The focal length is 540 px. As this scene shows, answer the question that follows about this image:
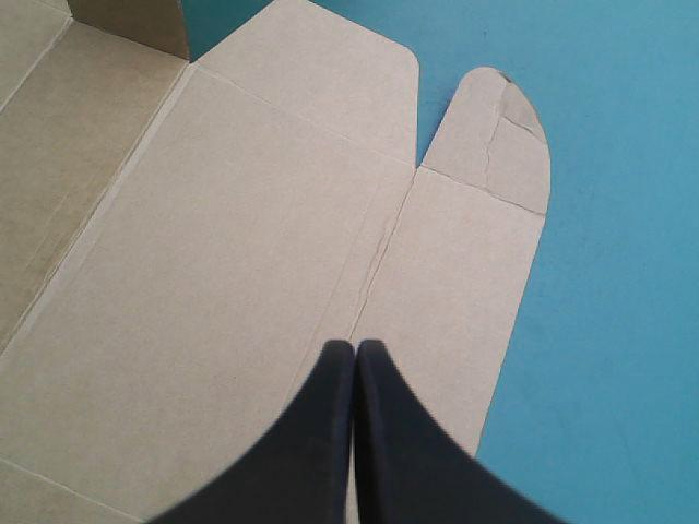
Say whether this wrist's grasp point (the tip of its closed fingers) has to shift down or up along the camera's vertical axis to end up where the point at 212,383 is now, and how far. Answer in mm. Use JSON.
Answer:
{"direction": "down", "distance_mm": 56}

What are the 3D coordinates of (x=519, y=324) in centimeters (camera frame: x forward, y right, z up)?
(36.3, 11.5, -5.9)

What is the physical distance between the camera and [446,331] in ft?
1.163

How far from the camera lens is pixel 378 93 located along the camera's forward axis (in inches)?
16.19

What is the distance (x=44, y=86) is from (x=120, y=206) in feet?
0.351

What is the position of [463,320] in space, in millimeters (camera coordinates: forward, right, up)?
(359, 77, -56)

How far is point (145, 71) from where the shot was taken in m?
0.392

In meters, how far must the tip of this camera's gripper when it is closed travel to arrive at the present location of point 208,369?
0.229

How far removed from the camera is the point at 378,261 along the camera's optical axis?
36.6 cm

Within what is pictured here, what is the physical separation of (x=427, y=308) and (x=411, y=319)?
0.014 meters

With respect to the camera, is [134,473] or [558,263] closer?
[134,473]

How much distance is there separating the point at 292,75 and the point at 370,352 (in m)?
0.332

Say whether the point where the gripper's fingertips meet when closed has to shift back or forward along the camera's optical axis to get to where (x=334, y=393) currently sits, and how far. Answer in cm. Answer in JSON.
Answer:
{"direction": "back", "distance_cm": 2.9}

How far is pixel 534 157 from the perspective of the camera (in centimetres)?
40.8

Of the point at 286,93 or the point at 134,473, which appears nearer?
the point at 134,473

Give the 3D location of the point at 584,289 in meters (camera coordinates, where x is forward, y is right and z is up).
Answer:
(0.377, 0.164, -0.037)

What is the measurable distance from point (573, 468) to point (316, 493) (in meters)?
0.327

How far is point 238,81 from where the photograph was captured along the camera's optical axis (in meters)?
0.399

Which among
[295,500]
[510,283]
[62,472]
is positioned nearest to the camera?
[295,500]

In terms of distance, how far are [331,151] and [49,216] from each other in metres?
0.190

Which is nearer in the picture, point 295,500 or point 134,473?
point 295,500

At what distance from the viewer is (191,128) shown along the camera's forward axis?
0.382 metres

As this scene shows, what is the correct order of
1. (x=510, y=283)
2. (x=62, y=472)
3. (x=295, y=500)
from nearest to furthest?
(x=295, y=500)
(x=62, y=472)
(x=510, y=283)

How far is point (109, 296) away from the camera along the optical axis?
0.336 meters

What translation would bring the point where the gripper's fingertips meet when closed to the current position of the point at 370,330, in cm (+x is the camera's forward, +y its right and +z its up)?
(22.6, 1.3, -2.8)

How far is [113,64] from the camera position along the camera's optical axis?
391 millimetres

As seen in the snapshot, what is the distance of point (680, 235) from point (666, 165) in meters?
0.057
